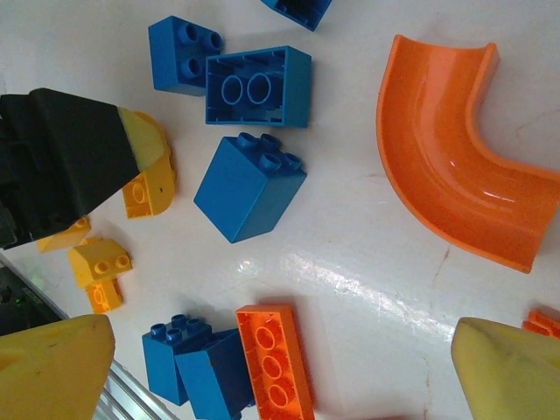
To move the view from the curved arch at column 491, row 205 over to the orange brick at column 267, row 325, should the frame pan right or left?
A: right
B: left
B: left
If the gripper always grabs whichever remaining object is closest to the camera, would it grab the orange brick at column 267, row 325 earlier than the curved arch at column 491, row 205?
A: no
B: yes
A: no
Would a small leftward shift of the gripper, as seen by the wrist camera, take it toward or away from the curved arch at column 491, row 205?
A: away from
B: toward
A: away from
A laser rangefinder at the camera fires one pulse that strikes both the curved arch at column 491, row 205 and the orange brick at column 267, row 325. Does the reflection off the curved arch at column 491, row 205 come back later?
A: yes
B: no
B: no
